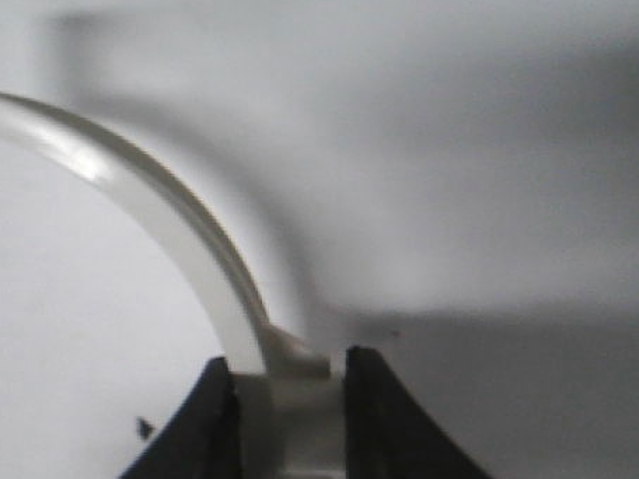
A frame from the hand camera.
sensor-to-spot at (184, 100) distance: 14.7 cm.
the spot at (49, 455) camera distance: 16.2 cm.
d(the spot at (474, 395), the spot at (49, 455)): 9.8 cm.
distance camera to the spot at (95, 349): 15.7 cm.
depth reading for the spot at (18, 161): 15.4 cm.
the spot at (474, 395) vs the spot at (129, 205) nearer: The spot at (129, 205).
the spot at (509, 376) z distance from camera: 14.7 cm.
